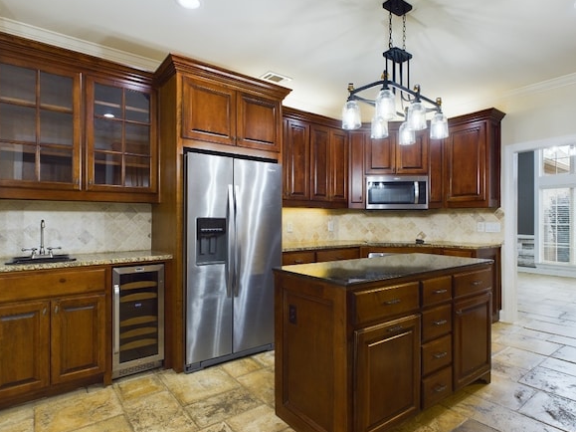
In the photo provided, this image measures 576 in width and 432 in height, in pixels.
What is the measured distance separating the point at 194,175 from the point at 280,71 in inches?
63.5

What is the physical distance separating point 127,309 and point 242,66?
2519 mm

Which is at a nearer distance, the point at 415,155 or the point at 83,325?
the point at 83,325

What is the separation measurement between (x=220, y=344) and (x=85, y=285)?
1.15 metres

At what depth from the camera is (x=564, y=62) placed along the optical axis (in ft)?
11.1

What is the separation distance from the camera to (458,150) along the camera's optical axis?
4.29 m

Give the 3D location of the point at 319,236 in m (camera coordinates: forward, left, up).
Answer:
(4.90, -0.45, -0.28)

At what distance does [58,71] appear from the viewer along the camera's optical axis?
108 inches

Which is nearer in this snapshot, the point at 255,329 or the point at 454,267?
the point at 454,267

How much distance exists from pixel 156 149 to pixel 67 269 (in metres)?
1.23

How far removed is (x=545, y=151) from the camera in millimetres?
7949

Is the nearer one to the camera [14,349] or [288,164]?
[14,349]

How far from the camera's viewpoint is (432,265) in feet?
7.53

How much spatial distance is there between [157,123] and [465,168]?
3.48 m

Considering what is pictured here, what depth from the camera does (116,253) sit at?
3.08 m

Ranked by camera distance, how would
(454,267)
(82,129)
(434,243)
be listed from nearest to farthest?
(454,267), (82,129), (434,243)

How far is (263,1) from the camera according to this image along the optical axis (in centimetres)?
249

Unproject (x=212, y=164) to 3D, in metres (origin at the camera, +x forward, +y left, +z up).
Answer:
(2.94, 0.63, 0.43)

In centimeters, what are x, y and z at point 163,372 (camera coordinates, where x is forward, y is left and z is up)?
(287, 100, -127)

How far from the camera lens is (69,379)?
97.6 inches

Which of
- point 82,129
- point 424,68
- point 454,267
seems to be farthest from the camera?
point 424,68

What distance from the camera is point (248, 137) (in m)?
3.23

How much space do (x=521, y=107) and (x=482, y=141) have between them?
2.04 ft
